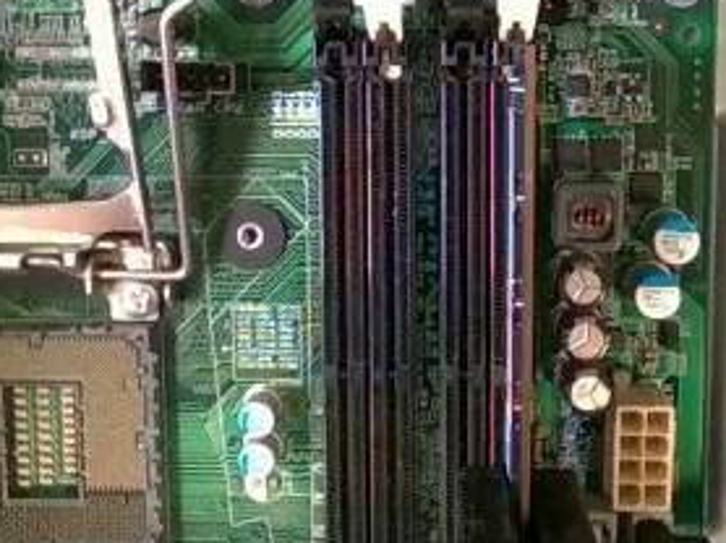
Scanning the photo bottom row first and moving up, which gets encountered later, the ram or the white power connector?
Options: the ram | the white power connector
the ram

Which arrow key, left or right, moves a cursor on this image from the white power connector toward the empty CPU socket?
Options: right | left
left

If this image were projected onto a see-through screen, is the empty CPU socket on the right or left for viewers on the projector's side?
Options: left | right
left

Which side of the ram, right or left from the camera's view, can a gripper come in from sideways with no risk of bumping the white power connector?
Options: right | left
left

